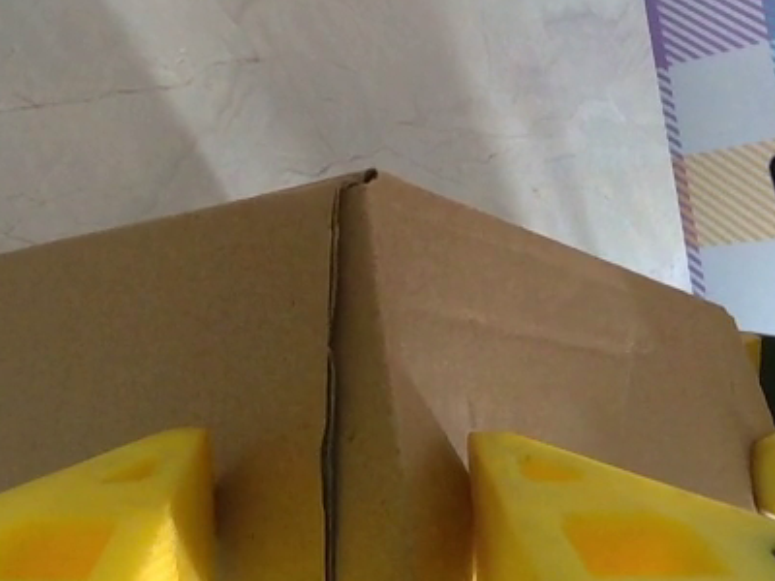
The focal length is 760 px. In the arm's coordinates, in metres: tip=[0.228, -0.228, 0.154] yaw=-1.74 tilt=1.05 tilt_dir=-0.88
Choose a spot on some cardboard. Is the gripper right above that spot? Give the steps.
Cardboard: pixel (345, 324)
Going straight down, the gripper lands at: (334, 474)
Gap right in the image ≈ -0.005 m
Gap up in the image ≈ 0.017 m
Image right, in the arm's axes = (cos(yaw), sin(yaw)) = (cos(-1.74), sin(-1.74)) = (-0.168, -0.986)
Image up, in the arm's axes = (-sin(yaw), cos(yaw)) = (0.986, -0.168)
Move = gap right * image right + gap up * image up = -0.005 * (-0.168, -0.986) + 0.017 * (0.986, -0.168) = (0.018, 0.002) m
Goal = tip + move = (0.228, -0.228) + (0.018, 0.002) = (0.246, -0.226) m
Distance to move = sqrt(0.018^2 + 0.002^2) = 0.018 m
Lined up (within 0.02 m)? 0.018 < 0.02, so yes
